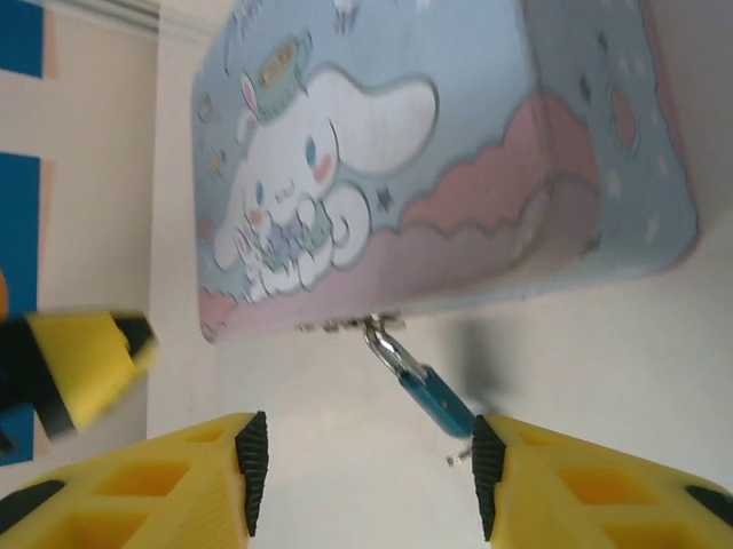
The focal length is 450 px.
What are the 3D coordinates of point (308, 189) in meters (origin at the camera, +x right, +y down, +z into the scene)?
(-0.016, -0.024, 0.126)

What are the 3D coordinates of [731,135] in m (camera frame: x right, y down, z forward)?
(0.091, -0.035, 0.111)

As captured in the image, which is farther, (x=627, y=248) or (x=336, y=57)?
(x=336, y=57)

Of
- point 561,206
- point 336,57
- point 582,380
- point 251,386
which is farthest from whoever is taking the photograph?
point 251,386

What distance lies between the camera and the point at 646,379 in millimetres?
124

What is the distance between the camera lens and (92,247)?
0.64m

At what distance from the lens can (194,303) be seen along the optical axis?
0.46 m

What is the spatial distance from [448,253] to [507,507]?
0.146 feet

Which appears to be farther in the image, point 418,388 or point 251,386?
point 251,386

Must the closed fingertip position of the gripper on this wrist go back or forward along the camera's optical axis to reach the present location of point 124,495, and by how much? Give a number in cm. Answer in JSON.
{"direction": "back", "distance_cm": 3.1}

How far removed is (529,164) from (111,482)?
80 mm

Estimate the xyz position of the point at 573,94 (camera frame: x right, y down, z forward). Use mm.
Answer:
(38, -33, 82)

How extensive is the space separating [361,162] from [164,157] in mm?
550

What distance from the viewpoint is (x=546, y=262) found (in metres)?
0.08

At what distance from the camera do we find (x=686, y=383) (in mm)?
116

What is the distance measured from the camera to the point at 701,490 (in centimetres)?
6.3

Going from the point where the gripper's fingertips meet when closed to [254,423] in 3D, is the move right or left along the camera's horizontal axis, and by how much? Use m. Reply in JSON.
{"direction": "left", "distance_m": 0.022}

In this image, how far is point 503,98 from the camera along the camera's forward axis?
0.07 m

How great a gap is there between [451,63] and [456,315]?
0.11 metres

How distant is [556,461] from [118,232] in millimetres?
717

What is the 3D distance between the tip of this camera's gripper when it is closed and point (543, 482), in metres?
0.04

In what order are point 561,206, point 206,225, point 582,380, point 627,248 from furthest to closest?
point 206,225 → point 582,380 → point 627,248 → point 561,206

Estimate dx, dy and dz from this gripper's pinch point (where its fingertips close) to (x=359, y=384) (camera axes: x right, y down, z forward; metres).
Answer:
(-0.004, 0.023, 0.136)

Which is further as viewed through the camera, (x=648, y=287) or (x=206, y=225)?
(x=206, y=225)

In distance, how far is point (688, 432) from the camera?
0.12 m

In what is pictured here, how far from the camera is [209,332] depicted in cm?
19.2
